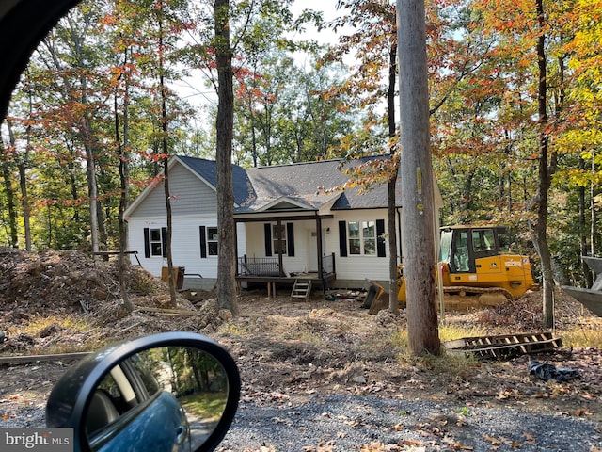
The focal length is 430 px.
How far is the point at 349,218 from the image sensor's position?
1775 cm

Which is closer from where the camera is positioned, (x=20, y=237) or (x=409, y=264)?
(x=409, y=264)

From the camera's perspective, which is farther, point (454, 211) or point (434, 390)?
point (454, 211)

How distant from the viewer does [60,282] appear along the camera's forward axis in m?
12.8

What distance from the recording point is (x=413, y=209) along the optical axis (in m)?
6.07

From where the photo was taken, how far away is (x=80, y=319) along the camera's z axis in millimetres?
10555

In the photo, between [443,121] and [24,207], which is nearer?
[443,121]

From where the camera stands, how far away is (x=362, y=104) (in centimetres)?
1148

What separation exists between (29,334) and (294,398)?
6.50m

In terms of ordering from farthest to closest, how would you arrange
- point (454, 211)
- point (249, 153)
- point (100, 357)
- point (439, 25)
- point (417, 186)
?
point (249, 153)
point (454, 211)
point (439, 25)
point (417, 186)
point (100, 357)

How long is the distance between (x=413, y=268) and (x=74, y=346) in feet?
19.4

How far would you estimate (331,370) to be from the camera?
5676 mm

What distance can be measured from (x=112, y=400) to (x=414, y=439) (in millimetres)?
2990

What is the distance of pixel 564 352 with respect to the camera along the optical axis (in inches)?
257

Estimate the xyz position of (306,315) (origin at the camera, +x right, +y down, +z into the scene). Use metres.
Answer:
(0.14, 2.50, 11.97)

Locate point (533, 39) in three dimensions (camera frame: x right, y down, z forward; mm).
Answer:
(4438, -3559, 8211)

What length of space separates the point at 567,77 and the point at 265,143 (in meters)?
30.6

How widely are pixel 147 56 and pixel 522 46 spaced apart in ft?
28.6

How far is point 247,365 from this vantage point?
611 cm

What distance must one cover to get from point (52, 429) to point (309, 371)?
4785mm

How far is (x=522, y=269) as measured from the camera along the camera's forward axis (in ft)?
46.4

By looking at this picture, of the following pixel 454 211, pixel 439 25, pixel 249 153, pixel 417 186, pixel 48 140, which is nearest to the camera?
pixel 417 186

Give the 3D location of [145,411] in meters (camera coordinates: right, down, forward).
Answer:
(-0.52, 0.62, 1.45)
